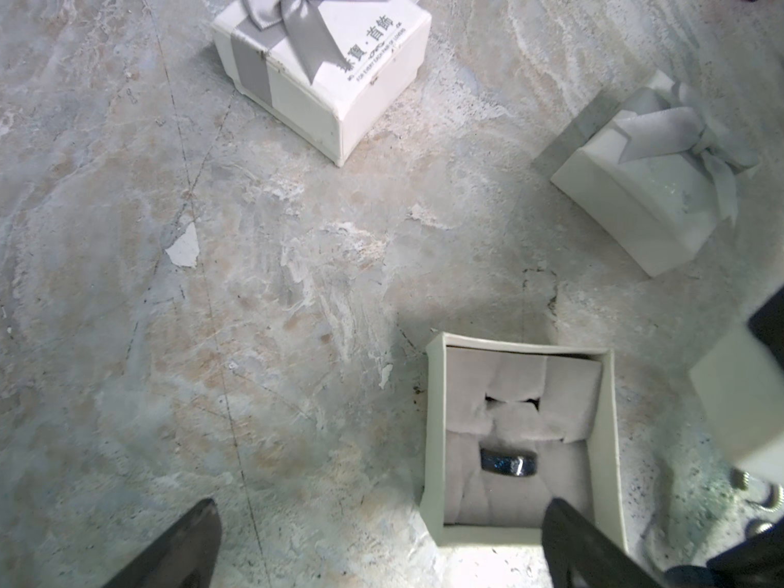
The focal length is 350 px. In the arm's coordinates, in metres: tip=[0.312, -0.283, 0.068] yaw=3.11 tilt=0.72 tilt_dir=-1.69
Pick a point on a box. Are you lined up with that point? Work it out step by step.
Box: at (331, 108)
Going straight down, the gripper lands at: (371, 471)
Error right in the image ~ -0.020 m
Error up in the image ~ 0.144 m
Image right, in the arm's axes = (cos(yaw), sin(yaw)) = (cos(3.11), sin(3.11)) = (-1.000, 0.032)
Image up, in the arm's axes = (-sin(yaw), cos(yaw)) = (-0.032, -1.000)
Move = error right * image right + error up * image up = -0.020 * (-1.000, 0.032) + 0.144 * (-0.032, -1.000) = (0.015, -0.145) m
Goal = tip + move = (0.312, -0.283) + (0.015, -0.145) = (0.327, -0.428) m
Distance to move = sqrt(0.015**2 + (-0.145)**2) = 0.146 m
Lined up (within 0.02 m)? 0.146 >= 0.02, so no
